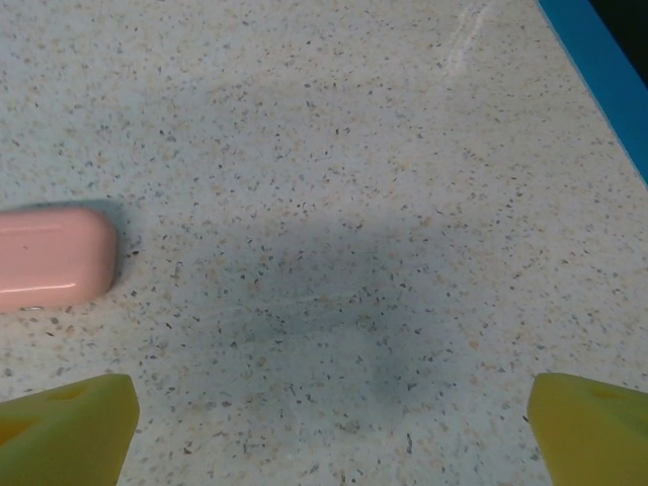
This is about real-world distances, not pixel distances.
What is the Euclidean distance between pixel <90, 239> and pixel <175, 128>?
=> 8.5 cm
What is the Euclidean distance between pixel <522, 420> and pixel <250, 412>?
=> 12.4 cm
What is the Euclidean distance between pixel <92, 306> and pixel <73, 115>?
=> 11.1 cm
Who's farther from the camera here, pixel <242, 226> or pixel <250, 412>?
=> pixel <242, 226>
